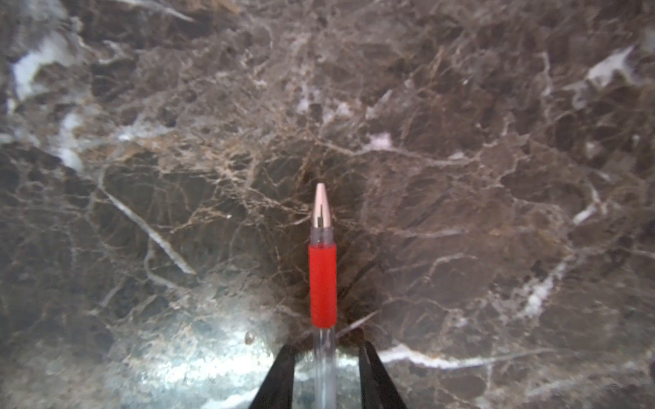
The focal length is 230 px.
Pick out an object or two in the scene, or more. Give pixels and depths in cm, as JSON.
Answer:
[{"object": "uncapped red pen", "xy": [323, 280], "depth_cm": 8.6}]

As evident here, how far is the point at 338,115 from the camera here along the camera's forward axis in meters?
0.089

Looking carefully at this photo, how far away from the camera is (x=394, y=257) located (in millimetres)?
96

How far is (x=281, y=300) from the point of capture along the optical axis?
0.096m

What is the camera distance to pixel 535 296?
0.333ft

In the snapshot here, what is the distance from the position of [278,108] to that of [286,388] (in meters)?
0.090

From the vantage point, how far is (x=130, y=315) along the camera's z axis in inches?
3.69

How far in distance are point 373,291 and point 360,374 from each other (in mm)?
32

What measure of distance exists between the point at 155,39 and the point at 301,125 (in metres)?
0.059

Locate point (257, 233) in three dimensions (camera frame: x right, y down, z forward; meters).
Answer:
(-0.027, 0.011, 0.092)

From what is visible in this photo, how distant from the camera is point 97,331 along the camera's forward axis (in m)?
0.094

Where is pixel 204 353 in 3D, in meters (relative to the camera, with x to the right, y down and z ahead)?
(-0.051, 0.059, 0.097)

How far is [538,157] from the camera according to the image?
0.095 meters

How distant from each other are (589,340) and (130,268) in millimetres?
203

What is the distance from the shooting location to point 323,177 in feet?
0.299
